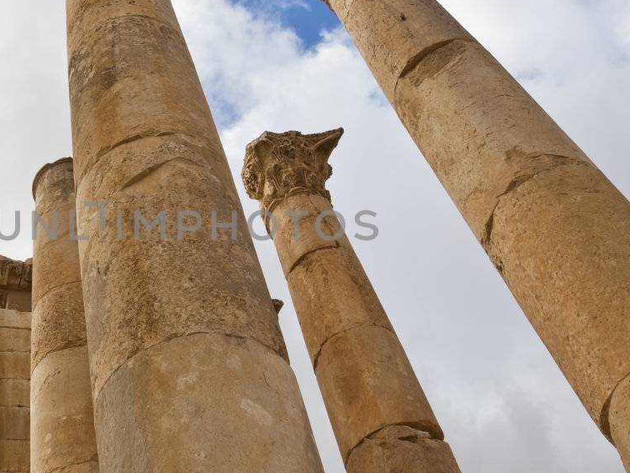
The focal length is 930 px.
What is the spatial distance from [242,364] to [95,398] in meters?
1.38

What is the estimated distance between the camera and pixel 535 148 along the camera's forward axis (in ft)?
34.8

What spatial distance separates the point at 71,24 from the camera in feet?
38.1

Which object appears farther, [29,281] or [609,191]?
[29,281]

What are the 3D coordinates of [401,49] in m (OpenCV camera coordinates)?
(1.13, -2.49, 12.68)

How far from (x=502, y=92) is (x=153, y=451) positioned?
270 inches

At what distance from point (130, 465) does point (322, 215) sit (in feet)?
45.8

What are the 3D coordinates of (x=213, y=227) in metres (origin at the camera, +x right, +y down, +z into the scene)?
(-0.90, -0.08, 8.24)

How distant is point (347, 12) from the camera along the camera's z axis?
47.1 feet

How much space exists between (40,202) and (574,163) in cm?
1029

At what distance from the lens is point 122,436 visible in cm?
683

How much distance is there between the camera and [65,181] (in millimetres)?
17016

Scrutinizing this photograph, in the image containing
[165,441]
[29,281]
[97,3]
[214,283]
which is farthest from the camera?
[29,281]

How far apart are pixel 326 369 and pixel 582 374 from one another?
8.53 m

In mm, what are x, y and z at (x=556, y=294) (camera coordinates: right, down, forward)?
(2275, 547, 9360)

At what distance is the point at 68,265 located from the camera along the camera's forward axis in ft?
49.0

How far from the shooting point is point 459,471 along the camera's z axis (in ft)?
51.0

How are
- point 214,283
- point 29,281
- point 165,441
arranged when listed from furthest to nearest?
point 29,281 > point 214,283 > point 165,441

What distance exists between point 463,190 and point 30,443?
7.83 m

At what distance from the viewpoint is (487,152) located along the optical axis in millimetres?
10822

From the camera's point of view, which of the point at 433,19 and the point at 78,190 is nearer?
the point at 78,190

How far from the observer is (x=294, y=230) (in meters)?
19.8
